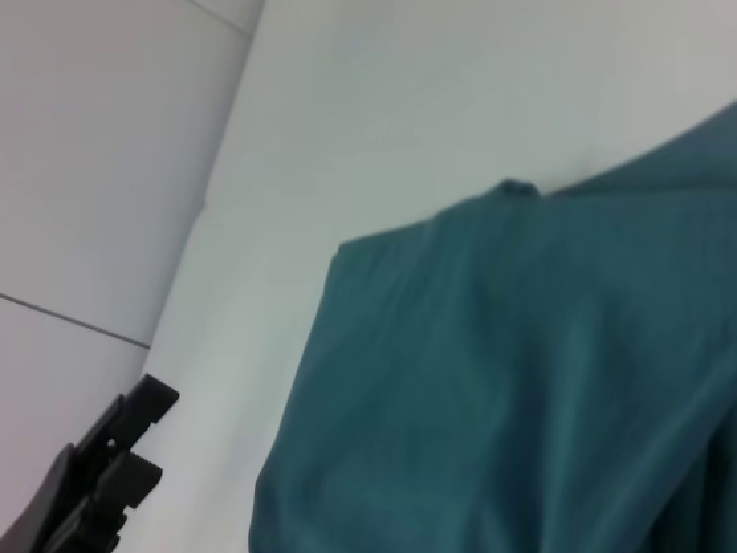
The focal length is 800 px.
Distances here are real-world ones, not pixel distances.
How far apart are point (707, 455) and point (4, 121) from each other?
29.23 inches

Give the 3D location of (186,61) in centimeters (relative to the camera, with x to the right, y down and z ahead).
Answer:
(-20.5, -24.1, 91.0)

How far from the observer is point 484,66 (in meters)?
0.47

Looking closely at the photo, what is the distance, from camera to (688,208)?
0.920 feet

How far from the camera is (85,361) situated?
2.669 feet

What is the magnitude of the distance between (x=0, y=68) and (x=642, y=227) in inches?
27.79

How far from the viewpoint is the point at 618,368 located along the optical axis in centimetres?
27.4

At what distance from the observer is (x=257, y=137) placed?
0.78 meters

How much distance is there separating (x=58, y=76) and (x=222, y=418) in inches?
17.13

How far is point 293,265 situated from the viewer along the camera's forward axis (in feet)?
1.95

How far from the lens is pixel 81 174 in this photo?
32.68 inches

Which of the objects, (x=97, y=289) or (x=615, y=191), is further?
(x=97, y=289)

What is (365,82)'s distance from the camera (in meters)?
0.61

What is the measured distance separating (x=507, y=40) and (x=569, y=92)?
82mm

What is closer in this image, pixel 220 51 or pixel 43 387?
pixel 43 387

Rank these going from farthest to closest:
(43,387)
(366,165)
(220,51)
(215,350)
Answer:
(220,51) → (43,387) → (215,350) → (366,165)

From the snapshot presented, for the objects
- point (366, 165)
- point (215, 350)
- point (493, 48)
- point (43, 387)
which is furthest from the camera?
point (43, 387)

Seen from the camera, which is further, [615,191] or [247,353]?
[247,353]

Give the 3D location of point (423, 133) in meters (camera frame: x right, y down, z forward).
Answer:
(0.034, -0.089, 0.501)

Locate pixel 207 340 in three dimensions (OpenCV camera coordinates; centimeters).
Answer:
(-13.8, 5.5, 68.7)

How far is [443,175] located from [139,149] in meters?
0.51

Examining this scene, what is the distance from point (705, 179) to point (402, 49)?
1.034 feet

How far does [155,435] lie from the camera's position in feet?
2.33
